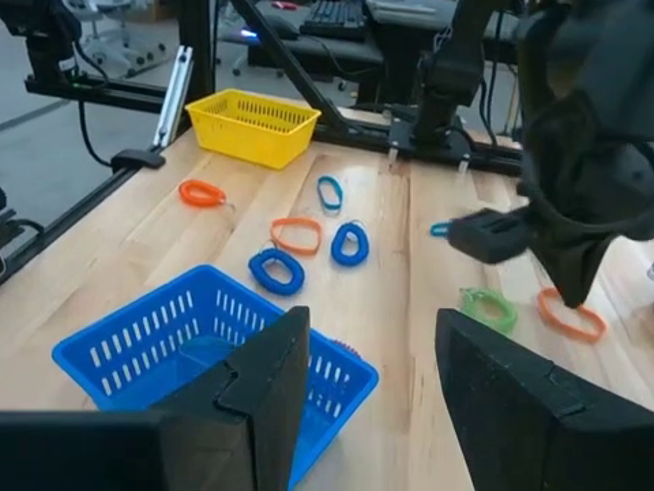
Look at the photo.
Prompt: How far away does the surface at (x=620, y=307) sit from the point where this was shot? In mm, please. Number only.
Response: 431

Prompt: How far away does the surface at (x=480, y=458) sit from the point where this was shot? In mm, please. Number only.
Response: 81

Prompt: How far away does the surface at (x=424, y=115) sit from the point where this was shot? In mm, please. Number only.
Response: 643

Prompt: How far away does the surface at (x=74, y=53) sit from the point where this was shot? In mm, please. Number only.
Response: 704

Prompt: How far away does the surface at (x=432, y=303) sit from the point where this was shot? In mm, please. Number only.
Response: 404

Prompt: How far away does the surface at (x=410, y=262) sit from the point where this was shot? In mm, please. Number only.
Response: 453

